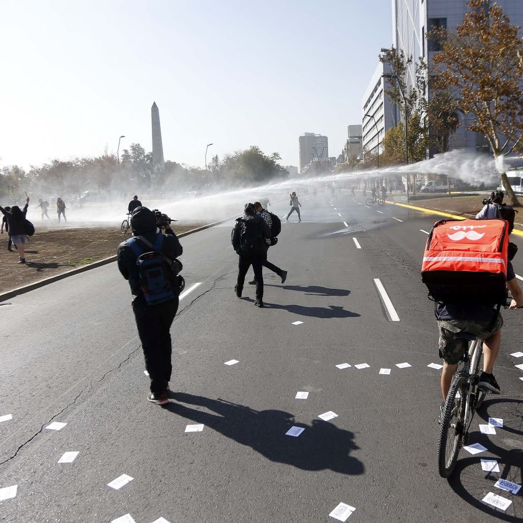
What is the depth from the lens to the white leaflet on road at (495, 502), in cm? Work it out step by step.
Edges: (483, 496), (509, 507)
True span across the line of sight: about 16.2 cm
Span in pixels = sqrt((509 - 483)^2 + (507 - 496)^2) = 28 px
Focal length: about 510 px
Depth = focal length * true span / span in pixels = 510 * 16.2 / 28 = 295.1 cm
